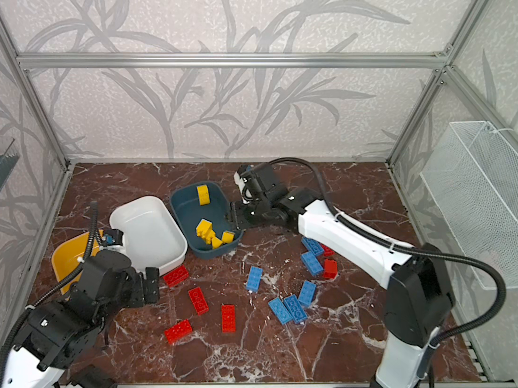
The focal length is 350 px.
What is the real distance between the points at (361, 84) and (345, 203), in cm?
37.1
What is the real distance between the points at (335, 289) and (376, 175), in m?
0.480
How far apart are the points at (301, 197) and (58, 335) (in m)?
0.444
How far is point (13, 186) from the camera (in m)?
0.990
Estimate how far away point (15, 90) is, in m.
0.991
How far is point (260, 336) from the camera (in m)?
0.853
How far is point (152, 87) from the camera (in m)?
1.051
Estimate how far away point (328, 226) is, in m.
0.571
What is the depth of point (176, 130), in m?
1.175
